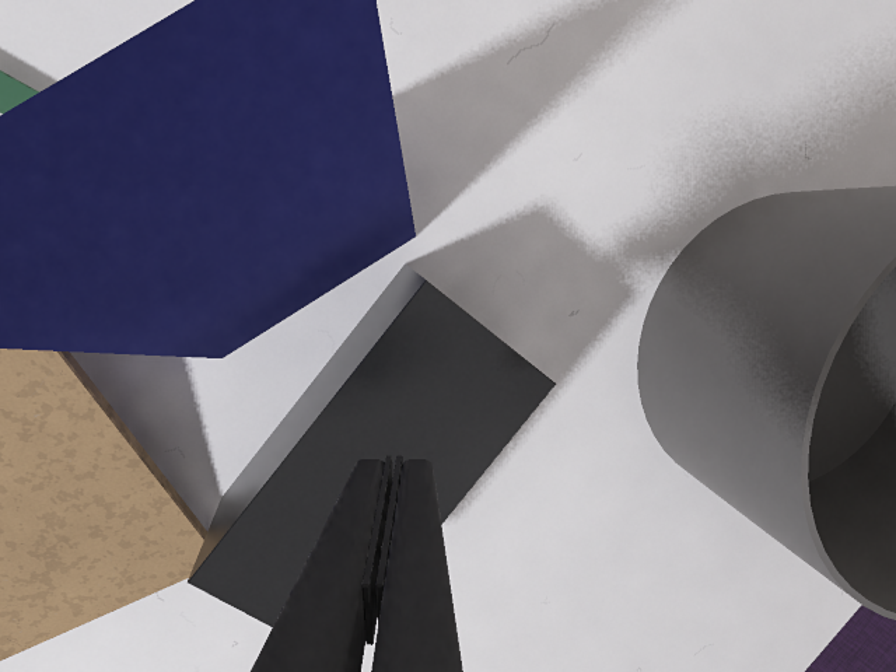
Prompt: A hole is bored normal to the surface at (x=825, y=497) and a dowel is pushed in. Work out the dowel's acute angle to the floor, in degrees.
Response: 1 deg

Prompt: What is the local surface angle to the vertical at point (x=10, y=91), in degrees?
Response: 90 deg

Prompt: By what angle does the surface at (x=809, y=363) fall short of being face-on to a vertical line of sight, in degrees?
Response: 90 deg

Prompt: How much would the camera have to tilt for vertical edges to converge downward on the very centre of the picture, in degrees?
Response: 16 deg

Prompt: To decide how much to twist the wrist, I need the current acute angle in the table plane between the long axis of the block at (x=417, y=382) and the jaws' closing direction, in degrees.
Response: 51 deg

